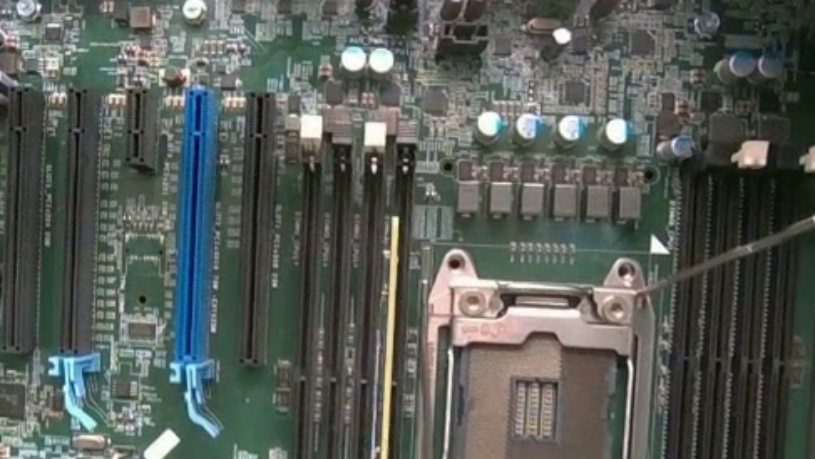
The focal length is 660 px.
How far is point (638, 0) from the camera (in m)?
0.217
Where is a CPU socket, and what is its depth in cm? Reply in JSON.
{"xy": [539, 369], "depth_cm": 21.9}
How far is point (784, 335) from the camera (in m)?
0.214
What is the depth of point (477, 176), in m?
0.221
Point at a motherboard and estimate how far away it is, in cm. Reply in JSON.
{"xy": [333, 235], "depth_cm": 22.2}
